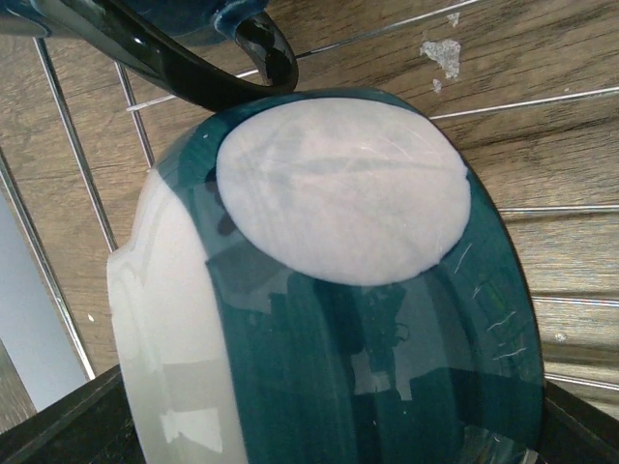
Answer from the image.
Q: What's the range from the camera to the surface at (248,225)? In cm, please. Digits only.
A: 6.1
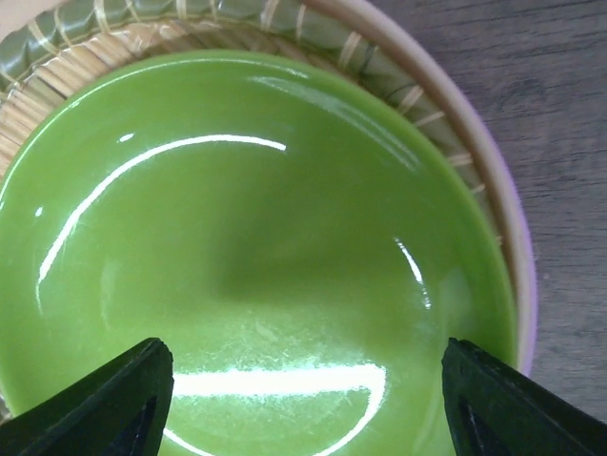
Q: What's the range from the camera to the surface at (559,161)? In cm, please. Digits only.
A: 11.5
